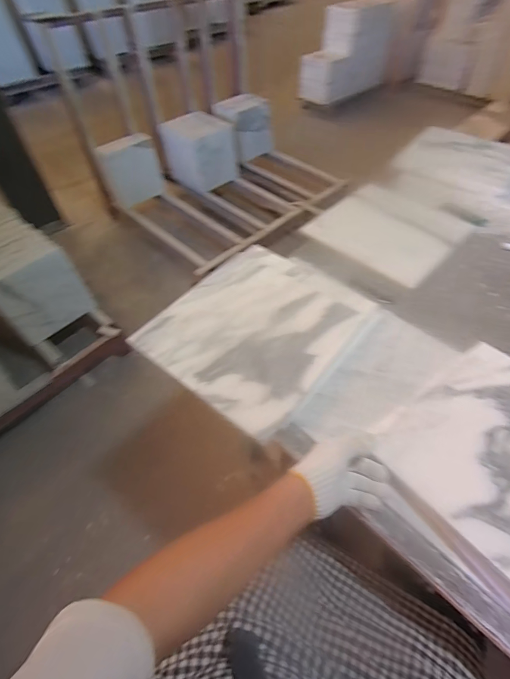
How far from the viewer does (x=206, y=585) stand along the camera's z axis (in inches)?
12.53

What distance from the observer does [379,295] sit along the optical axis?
0.70 m

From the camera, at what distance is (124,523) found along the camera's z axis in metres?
1.15

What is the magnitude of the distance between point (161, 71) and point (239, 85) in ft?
2.06

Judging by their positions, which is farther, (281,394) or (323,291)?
(323,291)

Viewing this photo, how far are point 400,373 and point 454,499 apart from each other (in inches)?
7.99

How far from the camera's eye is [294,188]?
7.525 ft

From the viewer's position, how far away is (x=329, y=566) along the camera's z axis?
1.790ft

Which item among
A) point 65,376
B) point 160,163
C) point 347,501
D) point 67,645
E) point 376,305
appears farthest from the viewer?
point 160,163

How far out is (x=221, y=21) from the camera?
2020 millimetres

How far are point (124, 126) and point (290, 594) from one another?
215.8 centimetres

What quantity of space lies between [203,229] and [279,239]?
1.380 ft

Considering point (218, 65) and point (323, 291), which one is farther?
point (218, 65)

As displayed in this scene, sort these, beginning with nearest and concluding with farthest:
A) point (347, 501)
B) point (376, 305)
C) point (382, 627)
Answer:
1. point (347, 501)
2. point (382, 627)
3. point (376, 305)

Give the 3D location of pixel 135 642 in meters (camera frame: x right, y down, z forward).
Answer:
(-0.093, 0.238, 0.269)

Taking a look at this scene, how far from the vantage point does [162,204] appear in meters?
1.99

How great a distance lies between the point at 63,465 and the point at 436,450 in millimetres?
1351

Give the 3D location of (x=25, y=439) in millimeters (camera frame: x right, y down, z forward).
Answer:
(-892, 391, 1334)

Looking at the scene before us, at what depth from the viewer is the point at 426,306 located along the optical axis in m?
0.67

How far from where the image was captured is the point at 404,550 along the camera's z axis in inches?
17.33

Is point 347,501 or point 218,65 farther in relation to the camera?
point 218,65

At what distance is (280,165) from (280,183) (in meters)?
0.11

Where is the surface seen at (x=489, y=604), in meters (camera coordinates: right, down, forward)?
(0.273, 0.309, 0.399)
